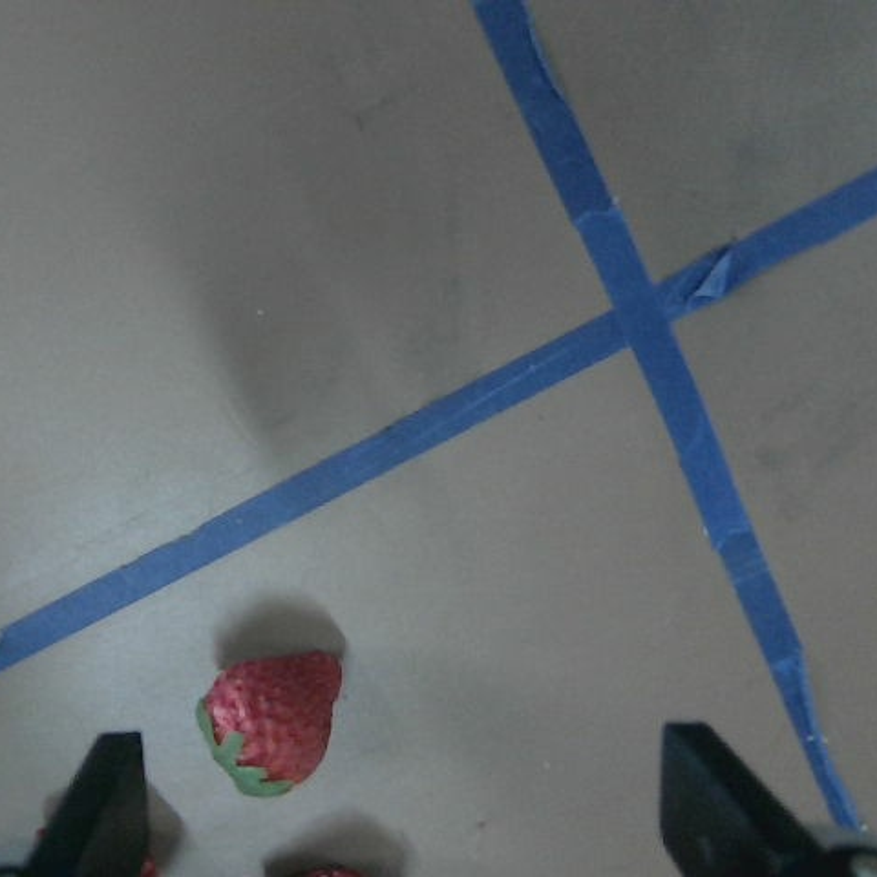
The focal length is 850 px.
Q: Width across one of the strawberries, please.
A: 0.030 m.
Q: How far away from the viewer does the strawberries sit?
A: 0.192 m.
